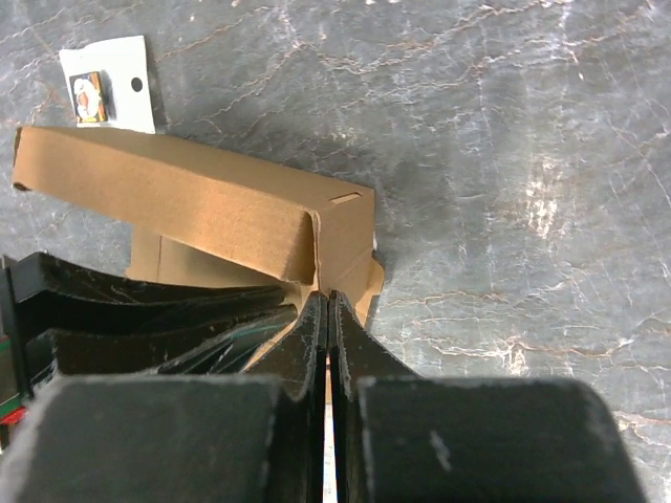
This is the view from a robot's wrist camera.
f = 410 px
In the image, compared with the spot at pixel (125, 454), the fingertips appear higher.
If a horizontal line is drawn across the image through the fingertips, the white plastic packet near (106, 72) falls above it.
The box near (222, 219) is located 4.7 centimeters from the end effector's fingertips.
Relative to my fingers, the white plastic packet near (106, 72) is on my left.
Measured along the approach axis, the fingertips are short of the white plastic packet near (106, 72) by 14.6 centimeters.
